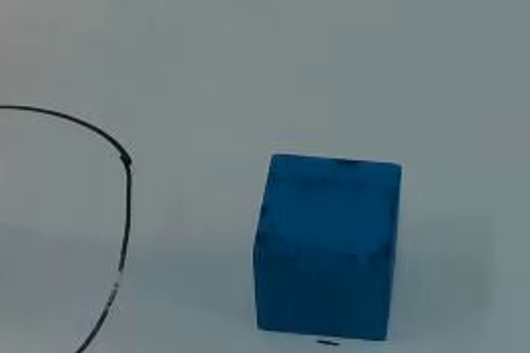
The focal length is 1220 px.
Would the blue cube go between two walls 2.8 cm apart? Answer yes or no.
No
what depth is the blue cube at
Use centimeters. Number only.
43.0
